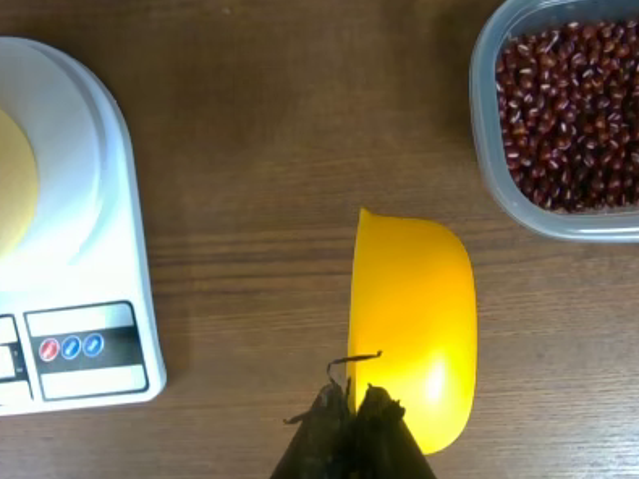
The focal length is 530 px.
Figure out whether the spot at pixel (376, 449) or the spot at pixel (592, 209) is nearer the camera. The spot at pixel (376, 449).
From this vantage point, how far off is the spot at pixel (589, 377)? Roughly 29.1 centimeters.
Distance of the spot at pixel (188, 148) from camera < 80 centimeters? Yes.
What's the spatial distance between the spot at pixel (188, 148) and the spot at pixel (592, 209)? Roughly 23.2 centimeters.
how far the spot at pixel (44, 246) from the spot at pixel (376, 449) Roughly 28.3 centimeters.
